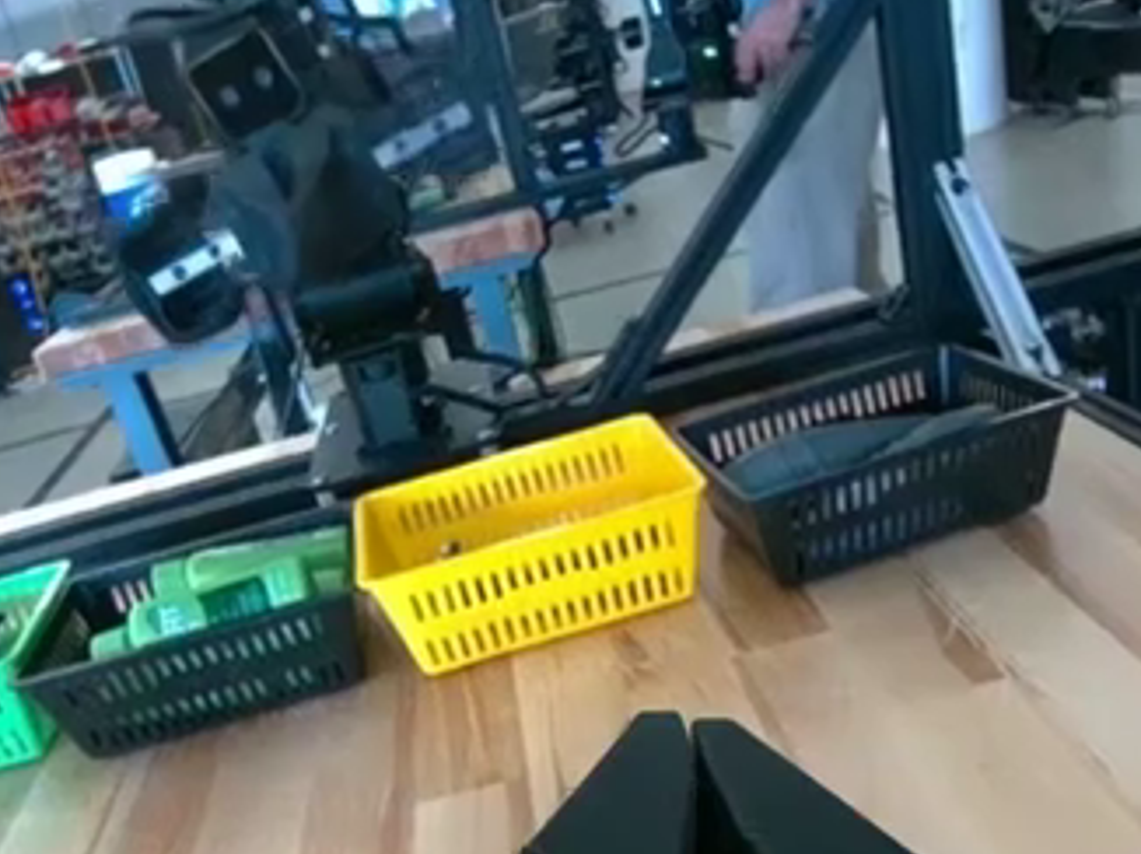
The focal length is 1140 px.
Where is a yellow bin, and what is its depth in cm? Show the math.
Location: (530, 544)
Edge pixels: (369, 594), (697, 494)
Size in pixels = √((697 − 369)² + (594 − 494)²) = 343 px
Real size ≈ 14.5 cm
Distance from the camera = focal length × real size / size in pixels = 1140 × 14.5 / 343 = 48.2 cm
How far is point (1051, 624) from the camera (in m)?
0.434
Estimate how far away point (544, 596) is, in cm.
49.5
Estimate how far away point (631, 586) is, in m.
0.502
